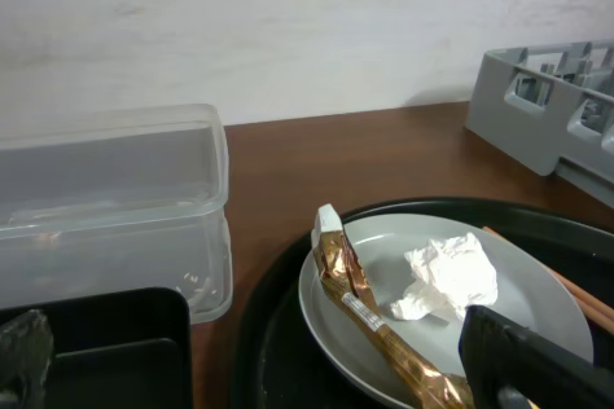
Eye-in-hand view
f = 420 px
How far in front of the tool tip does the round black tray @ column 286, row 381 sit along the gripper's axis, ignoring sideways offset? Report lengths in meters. Roughly 0.114 meters ahead of the tips.
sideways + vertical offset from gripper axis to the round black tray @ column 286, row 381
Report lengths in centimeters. It's 1.8 centimeters to the right and 16.0 centimeters down.
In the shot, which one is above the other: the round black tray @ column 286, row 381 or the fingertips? The fingertips appear above the round black tray @ column 286, row 381 in the shot.
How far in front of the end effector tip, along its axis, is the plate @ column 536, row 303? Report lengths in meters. About 0.164 meters.
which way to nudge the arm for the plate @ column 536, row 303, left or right The answer is right.
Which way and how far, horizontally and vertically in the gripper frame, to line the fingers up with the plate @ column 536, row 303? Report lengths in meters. Aligning the claw with the plate @ column 536, row 303 in the end effector's frame takes 0.202 meters to the right and 0.141 meters down.
